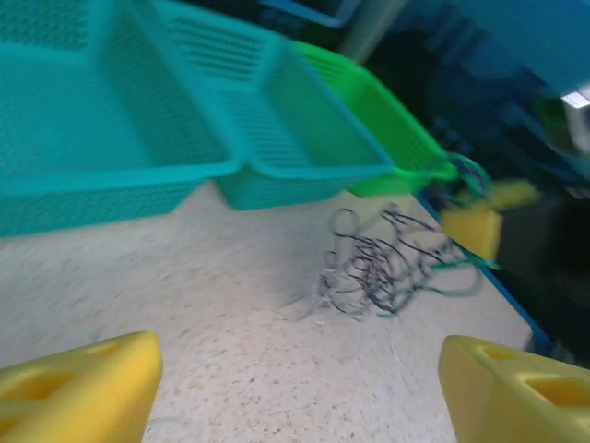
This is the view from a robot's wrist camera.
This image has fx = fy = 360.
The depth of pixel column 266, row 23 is 66.4 centimetres.
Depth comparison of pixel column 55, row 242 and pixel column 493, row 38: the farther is pixel column 493, row 38.
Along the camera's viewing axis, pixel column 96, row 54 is 48.3 centimetres out.
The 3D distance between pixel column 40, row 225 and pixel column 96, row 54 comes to 30.4 centimetres.
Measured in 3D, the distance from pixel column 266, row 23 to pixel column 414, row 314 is 56.8 centimetres.
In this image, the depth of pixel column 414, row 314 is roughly 50.0 centimetres.
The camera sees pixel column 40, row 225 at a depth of 29.3 centimetres.
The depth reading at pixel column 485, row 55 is 67.4 centimetres.
